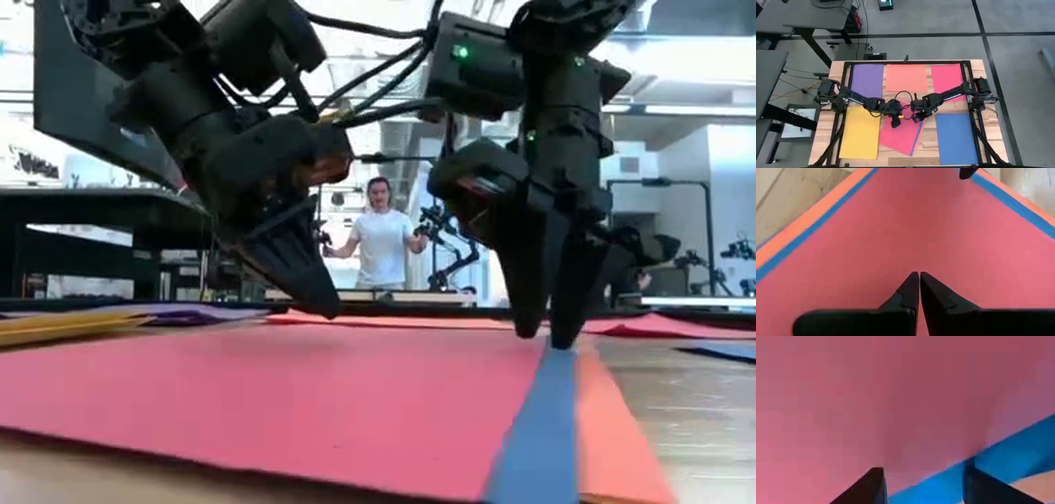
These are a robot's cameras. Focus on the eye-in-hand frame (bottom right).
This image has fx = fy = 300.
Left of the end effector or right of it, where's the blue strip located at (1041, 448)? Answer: right
